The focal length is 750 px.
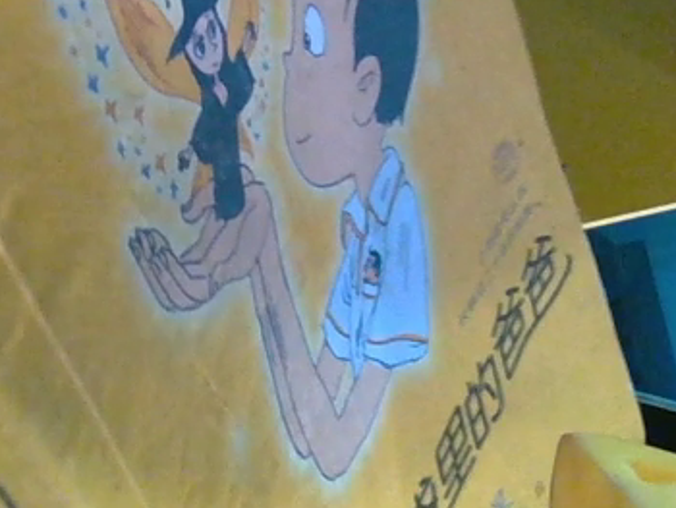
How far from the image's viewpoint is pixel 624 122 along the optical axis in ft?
1.45

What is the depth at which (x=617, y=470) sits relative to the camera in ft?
0.26

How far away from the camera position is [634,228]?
0.73m

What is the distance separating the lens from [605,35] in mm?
452

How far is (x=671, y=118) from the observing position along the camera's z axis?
43.0 centimetres

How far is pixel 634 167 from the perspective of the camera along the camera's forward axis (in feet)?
1.44

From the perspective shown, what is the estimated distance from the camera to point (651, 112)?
435mm

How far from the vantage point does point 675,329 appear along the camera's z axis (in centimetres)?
70.3

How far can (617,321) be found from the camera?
727 mm
